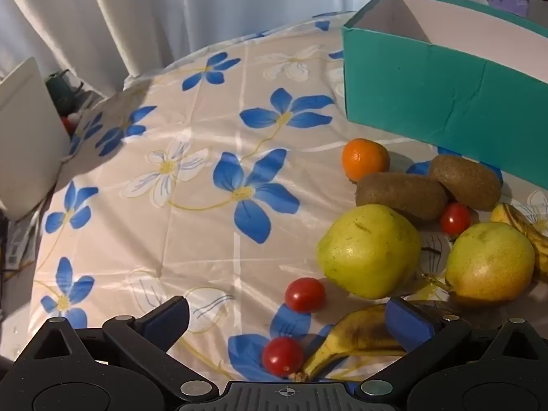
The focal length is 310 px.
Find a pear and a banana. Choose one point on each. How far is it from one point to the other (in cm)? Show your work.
Pear: at (370, 249), depth ≈ 17.1 cm
Banana: at (361, 333), depth ≈ 17.4 cm
Offset across the image ≈ 5.1 cm
Depth offset = 17.4 − 17.1 = 0.3 cm
Straight-line distance = √(offset across the image² + depth offset²) = √(5.1² + 0.3²) = 5.1 cm
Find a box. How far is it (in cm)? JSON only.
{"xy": [472, 79], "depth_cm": 19.4}
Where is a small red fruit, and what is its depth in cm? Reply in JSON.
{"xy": [281, 355], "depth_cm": 17.9}
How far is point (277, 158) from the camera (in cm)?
29.6
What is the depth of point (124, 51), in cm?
43.4
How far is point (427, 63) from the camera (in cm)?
20.7
